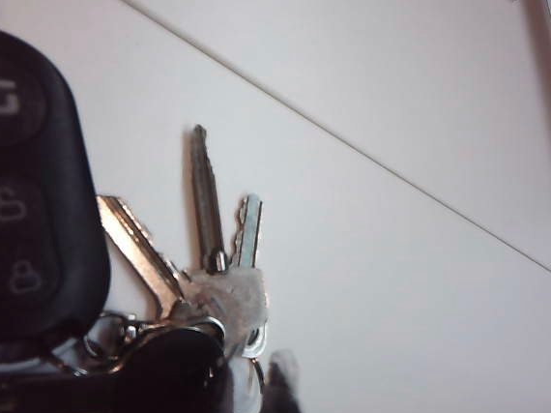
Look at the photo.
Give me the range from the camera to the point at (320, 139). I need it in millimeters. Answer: Estimated at 171 millimeters.
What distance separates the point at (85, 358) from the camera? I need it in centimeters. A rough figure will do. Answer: I'd say 10 centimeters.
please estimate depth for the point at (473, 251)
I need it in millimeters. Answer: Roughly 234 millimeters.
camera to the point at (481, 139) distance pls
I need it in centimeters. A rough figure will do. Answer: Its depth is about 28 centimeters.
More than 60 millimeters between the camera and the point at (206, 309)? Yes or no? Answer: Yes
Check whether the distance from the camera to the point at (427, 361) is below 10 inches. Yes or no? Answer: Yes
